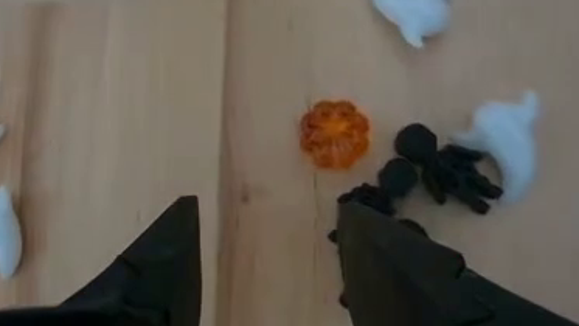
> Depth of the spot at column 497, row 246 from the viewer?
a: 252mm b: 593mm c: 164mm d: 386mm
c
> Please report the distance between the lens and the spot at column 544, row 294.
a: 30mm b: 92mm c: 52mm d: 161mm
d
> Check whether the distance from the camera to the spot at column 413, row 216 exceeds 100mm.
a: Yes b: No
a
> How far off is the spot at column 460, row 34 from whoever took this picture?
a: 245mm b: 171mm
b
